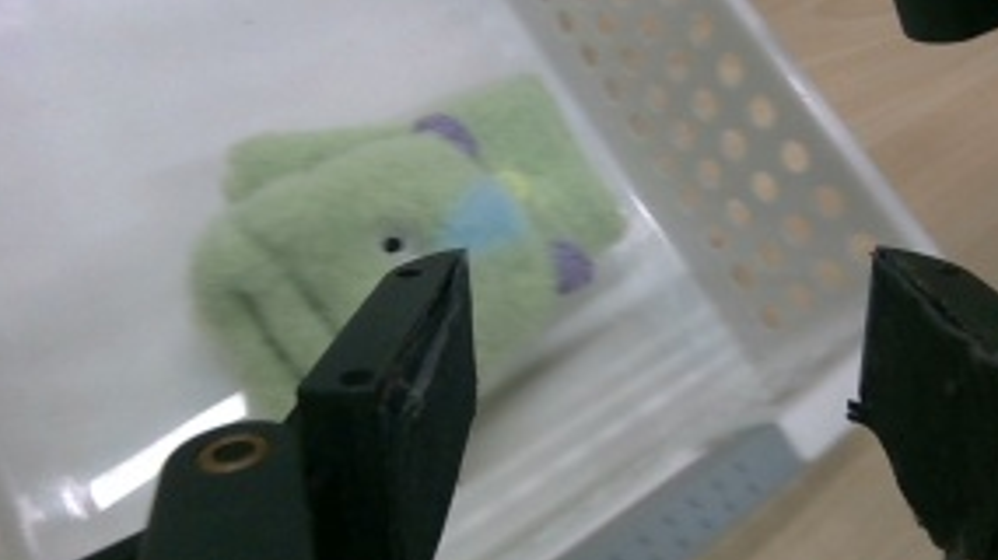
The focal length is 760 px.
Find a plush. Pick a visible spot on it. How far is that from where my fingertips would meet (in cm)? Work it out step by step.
Where the fingertips would meet: at (677, 299), depth ≈ 11.4 cm
Plush: at (362, 197), depth ≈ 16.9 cm
Ahead = object depth − fingertip depth = 16.9 − 11.4 = 5.5 cm
Right of the fingertips ≈ -6.5 cm
Down from the fingertips ≈ -1.9 cm
Distance = √(ahead² + right² + down²) = √(5.5² + (-6.5)² + (-1.9)²) = 8.7 cm
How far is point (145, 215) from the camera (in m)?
0.212
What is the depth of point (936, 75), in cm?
34.2
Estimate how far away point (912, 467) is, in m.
0.089
